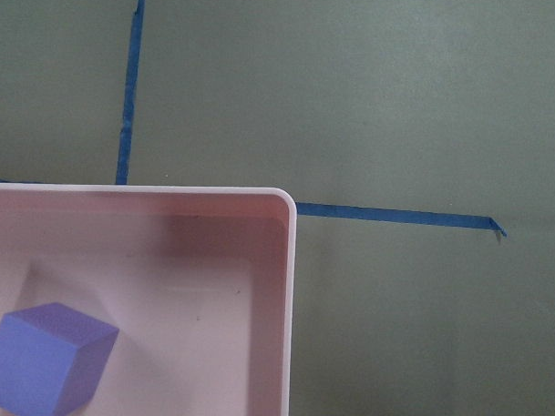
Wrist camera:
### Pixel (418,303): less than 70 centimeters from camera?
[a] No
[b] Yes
b

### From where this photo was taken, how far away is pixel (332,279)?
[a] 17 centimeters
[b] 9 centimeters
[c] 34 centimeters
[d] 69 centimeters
c

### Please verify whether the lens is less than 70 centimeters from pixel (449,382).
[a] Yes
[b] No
a

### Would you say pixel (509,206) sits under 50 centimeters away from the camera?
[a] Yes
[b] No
a

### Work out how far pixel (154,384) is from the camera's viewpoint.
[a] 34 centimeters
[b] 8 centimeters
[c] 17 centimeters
a

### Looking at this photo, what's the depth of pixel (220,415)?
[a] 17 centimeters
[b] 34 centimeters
b

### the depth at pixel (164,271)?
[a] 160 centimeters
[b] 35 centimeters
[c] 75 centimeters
b

